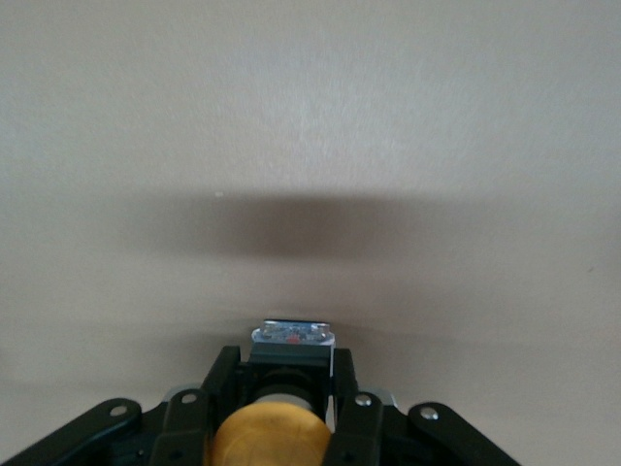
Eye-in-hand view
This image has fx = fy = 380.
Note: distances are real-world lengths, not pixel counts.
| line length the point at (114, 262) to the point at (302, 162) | 0.105 metres |
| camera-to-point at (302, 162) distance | 0.173 metres |
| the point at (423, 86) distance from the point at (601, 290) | 0.128 metres |
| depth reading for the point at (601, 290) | 0.176 metres |
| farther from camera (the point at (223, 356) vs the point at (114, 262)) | the point at (114, 262) |
